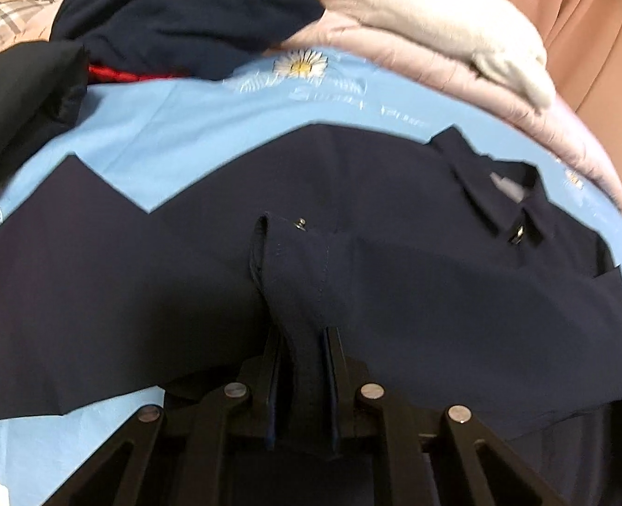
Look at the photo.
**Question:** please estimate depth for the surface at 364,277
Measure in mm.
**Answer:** Its depth is about 161 mm.

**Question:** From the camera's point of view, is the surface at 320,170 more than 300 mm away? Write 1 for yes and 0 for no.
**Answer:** 0

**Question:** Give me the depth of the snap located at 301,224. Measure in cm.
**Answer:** I'd say 17.1 cm.

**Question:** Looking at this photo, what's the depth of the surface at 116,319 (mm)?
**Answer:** I'd estimate 100 mm.

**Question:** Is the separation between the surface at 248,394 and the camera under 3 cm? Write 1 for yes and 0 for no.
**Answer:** 0

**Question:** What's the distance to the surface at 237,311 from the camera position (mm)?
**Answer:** The camera is 118 mm from the surface at 237,311.

